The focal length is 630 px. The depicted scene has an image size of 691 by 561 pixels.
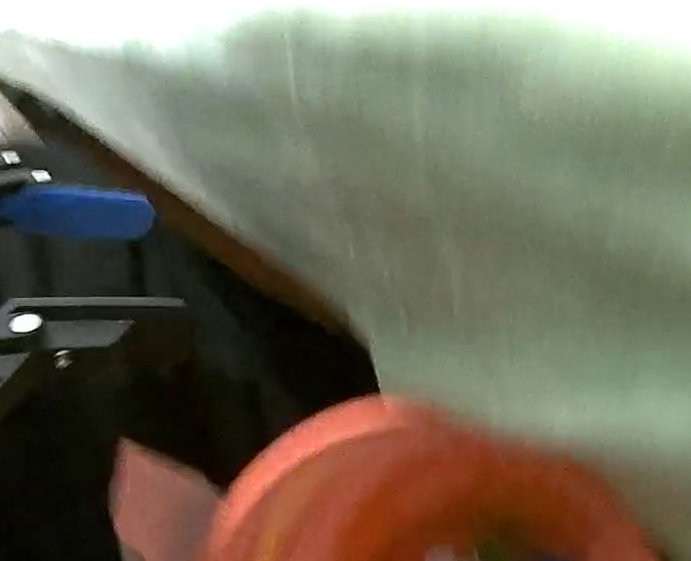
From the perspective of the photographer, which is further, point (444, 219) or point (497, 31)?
point (444, 219)

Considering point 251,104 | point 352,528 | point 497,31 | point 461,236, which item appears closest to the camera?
point 497,31

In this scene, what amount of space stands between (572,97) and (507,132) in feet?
0.07

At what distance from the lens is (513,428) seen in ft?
0.63

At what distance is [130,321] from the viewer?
182mm

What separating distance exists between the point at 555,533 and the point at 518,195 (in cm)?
21.1

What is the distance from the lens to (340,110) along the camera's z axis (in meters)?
0.18

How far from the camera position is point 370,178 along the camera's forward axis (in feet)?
0.61

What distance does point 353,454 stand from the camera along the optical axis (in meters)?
0.30

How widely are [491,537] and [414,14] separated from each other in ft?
0.87

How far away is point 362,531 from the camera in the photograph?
0.32 m

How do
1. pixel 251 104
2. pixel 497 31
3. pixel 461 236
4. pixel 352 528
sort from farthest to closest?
pixel 352 528
pixel 251 104
pixel 461 236
pixel 497 31

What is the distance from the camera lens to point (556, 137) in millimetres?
126

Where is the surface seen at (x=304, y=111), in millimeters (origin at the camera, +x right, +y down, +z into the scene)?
(-14, -53, 192)

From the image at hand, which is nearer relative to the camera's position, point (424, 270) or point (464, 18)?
point (464, 18)

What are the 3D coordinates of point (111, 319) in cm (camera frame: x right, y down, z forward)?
(-6.9, 0.8, 17.7)

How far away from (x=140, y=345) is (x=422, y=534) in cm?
20.7

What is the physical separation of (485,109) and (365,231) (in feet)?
0.25

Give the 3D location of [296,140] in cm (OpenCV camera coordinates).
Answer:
(-1.7, -4.6, 20.4)

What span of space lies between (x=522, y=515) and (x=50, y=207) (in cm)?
27.9

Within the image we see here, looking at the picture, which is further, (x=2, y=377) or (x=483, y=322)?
(x=483, y=322)

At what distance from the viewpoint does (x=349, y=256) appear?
0.738 ft

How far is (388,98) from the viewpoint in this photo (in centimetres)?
16.0
